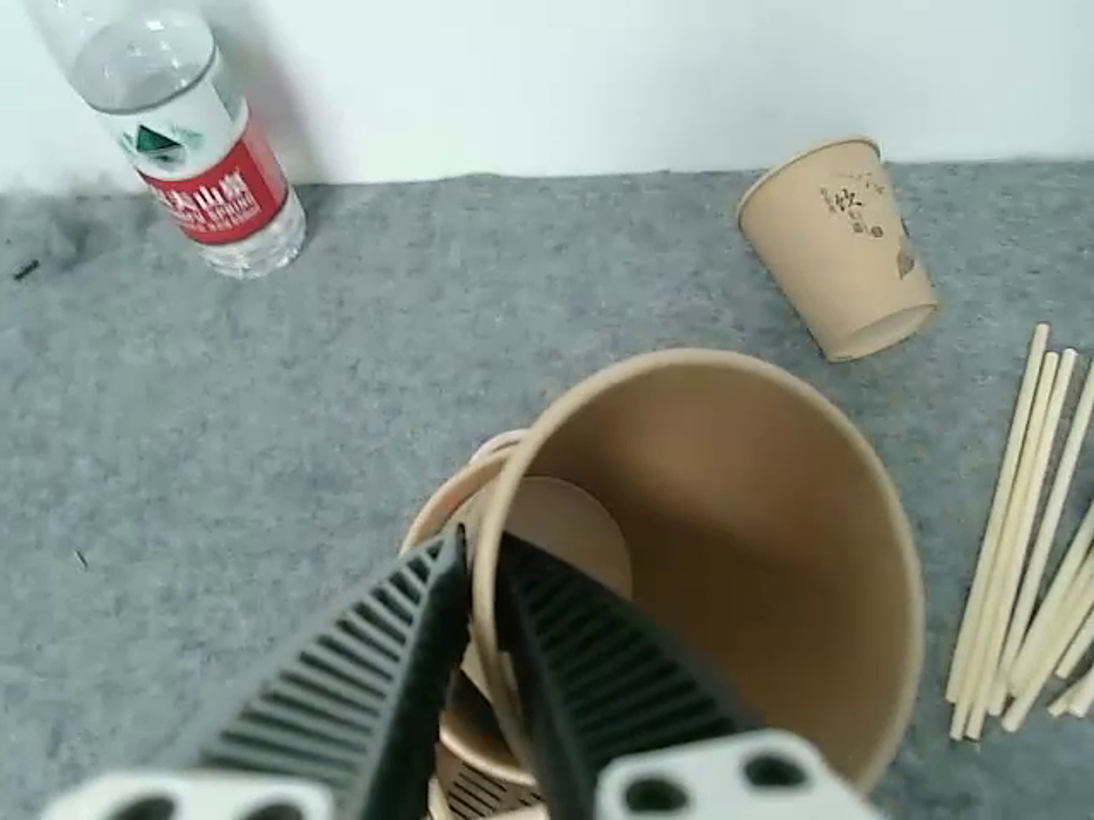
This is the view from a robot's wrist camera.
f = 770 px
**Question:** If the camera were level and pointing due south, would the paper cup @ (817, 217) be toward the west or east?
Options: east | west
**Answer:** west

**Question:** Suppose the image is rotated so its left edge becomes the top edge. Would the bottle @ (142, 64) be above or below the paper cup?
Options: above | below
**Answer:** above

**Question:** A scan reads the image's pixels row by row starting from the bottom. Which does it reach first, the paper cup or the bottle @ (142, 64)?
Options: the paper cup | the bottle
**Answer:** the paper cup

